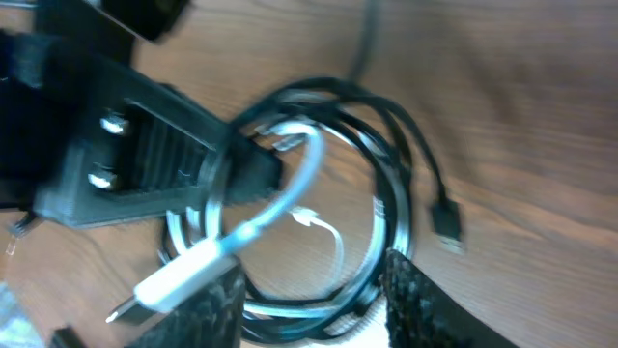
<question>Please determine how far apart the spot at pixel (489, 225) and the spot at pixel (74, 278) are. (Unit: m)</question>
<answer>0.681</answer>
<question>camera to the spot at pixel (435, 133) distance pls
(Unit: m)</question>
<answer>0.298</answer>
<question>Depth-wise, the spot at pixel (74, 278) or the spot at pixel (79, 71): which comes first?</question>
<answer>spot at pixel (79, 71)</answer>
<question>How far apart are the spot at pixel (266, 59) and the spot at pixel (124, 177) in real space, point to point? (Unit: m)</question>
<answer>0.354</answer>
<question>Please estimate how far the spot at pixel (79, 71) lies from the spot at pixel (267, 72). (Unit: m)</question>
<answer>0.335</answer>
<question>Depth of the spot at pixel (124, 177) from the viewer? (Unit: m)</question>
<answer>0.120</answer>
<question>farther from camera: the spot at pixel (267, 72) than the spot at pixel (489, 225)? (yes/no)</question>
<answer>yes</answer>
